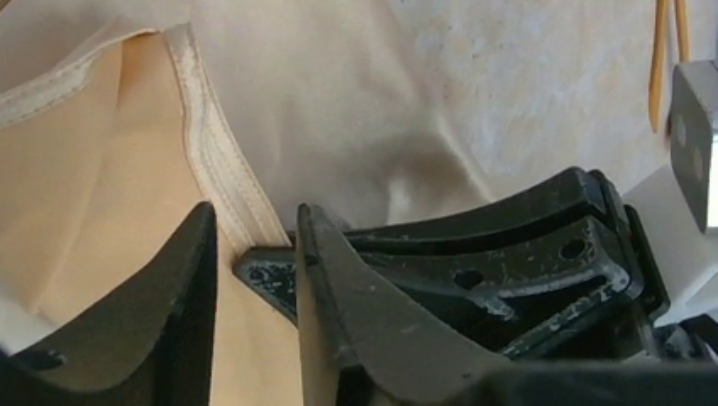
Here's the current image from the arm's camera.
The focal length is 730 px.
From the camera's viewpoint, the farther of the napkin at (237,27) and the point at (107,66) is the napkin at (237,27).
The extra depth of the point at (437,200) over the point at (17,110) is 172 mm.
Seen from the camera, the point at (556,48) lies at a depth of 428 mm.
